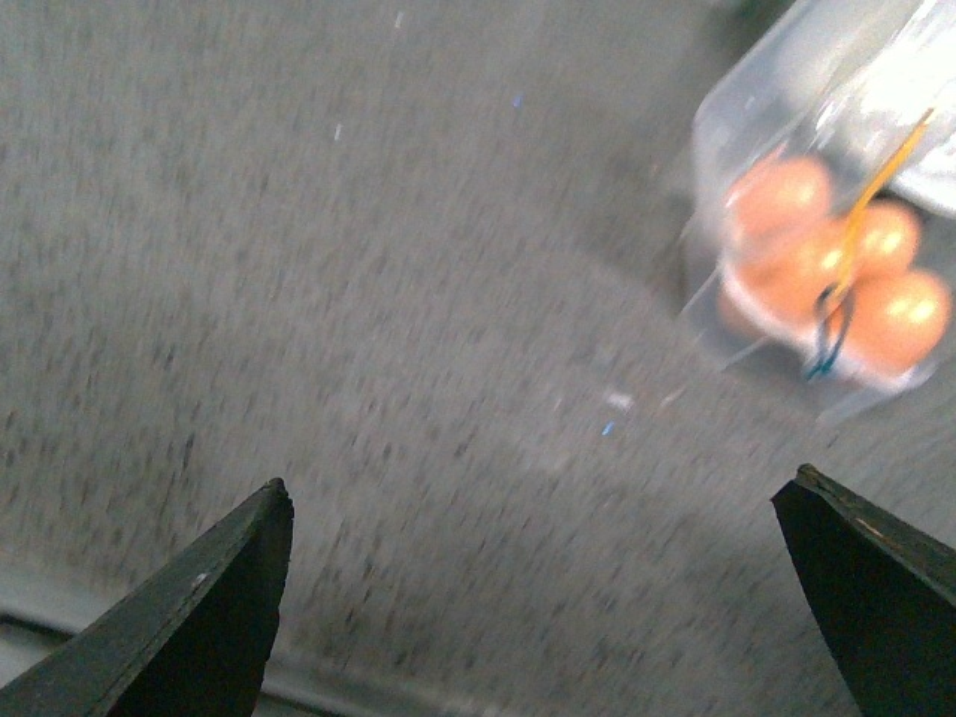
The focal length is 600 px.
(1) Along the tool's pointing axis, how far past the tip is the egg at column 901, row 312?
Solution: 122 mm
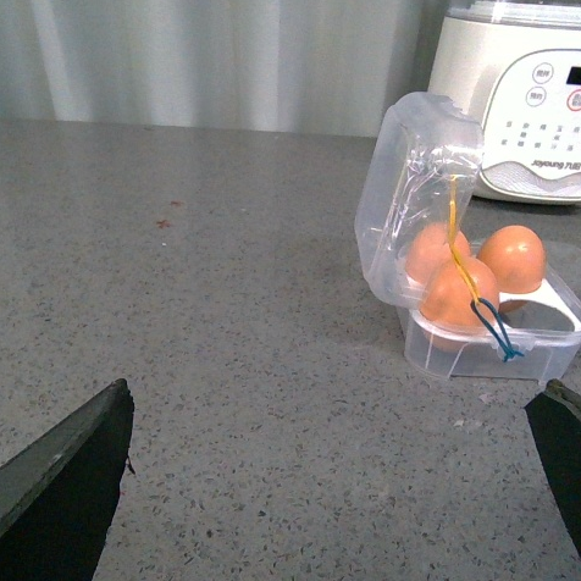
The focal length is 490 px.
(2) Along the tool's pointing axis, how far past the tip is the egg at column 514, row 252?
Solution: 186 mm
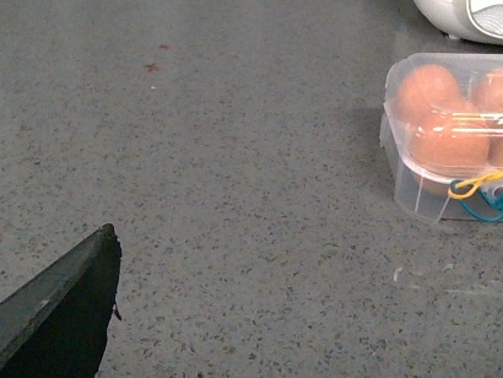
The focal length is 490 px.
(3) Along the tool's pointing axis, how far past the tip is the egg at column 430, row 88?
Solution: 181 mm
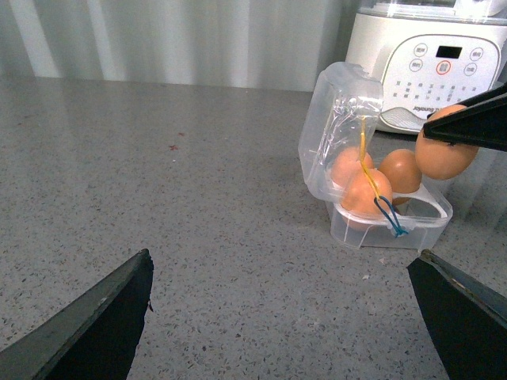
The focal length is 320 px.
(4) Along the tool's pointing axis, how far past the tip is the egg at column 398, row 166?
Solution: 184 mm
